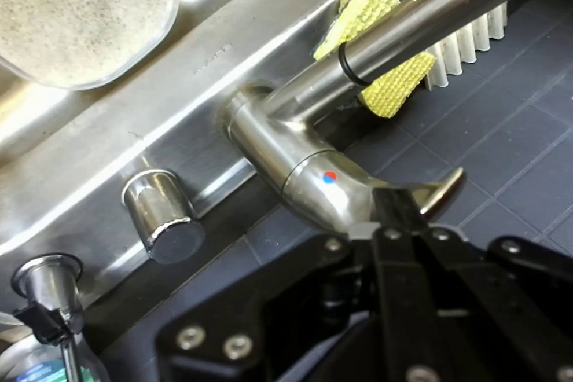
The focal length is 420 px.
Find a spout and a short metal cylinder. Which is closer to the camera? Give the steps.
Spout: pixel (410, 26), depth ≈ 22.0 cm
Short metal cylinder: pixel (161, 214), depth ≈ 30.3 cm
Compare the depths: 22.0 < 30.3
Closer: spout
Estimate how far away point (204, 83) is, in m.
0.336
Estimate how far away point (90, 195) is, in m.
0.323
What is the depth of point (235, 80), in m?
0.331
